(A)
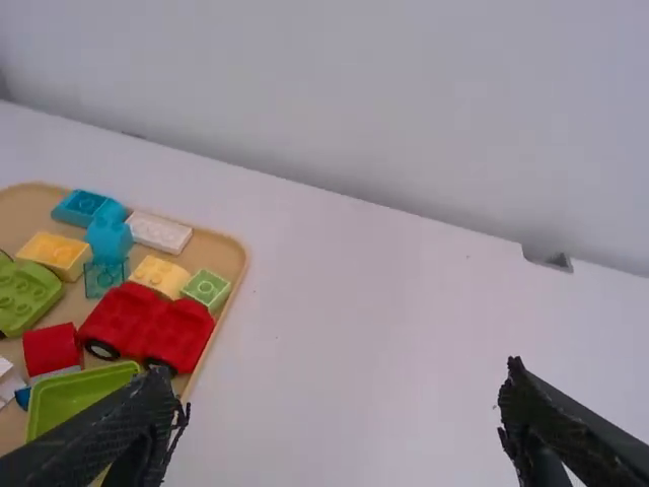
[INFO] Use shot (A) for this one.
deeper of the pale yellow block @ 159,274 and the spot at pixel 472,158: The spot at pixel 472,158.
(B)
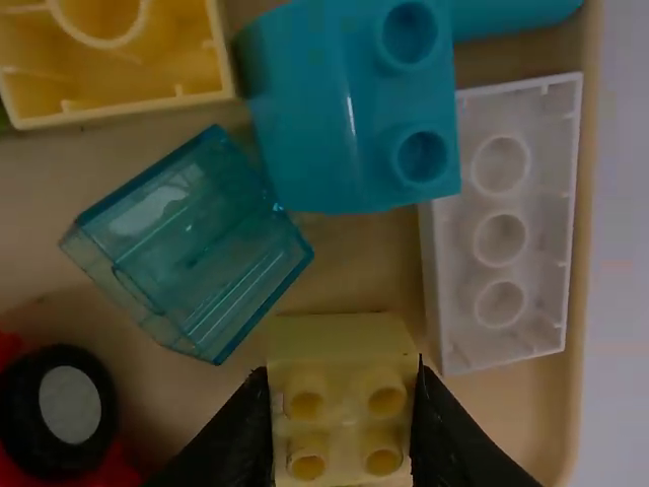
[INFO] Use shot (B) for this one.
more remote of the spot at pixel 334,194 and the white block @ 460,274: The white block @ 460,274.
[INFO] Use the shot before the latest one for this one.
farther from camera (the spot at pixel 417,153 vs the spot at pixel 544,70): The spot at pixel 417,153.
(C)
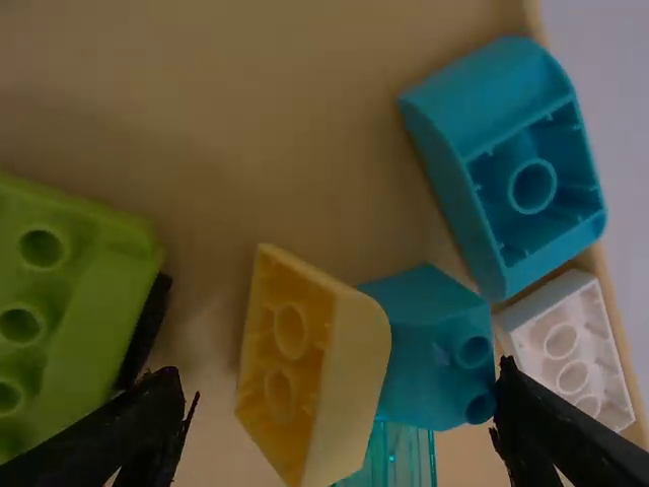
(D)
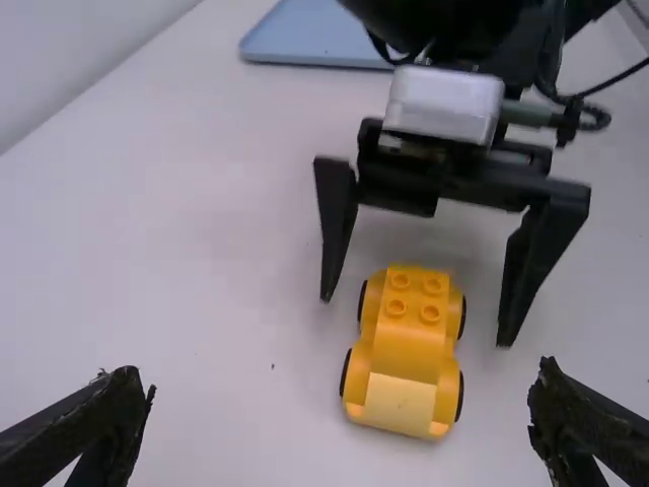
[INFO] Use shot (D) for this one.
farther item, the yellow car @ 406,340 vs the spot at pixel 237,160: The spot at pixel 237,160.
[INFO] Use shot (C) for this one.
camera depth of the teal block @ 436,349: 3.5 inches.
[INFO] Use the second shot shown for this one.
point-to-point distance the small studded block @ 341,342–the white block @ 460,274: 1.2 inches.
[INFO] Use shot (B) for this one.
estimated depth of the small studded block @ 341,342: 3.4 inches.
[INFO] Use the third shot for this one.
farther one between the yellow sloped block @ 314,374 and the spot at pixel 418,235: The spot at pixel 418,235.
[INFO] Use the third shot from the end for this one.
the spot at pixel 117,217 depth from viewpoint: 2.4 inches.
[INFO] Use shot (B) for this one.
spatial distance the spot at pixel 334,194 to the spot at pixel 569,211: 2.2 inches.
